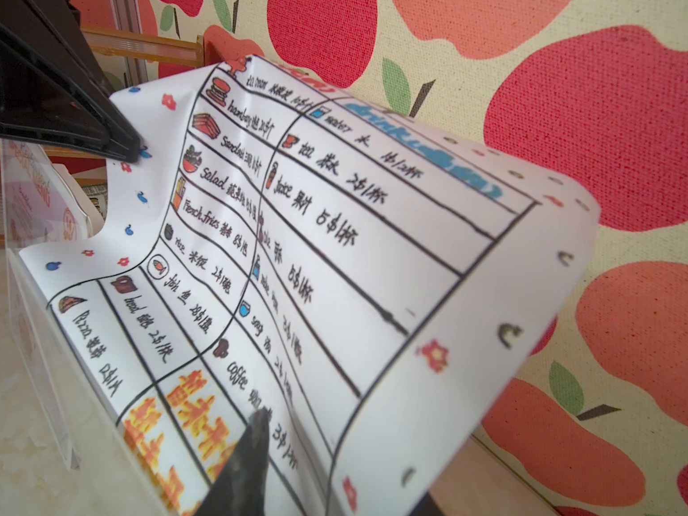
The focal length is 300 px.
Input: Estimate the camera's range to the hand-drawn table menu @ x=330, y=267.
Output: 96 mm
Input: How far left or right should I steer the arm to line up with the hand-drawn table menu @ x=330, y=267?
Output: right: 5 mm
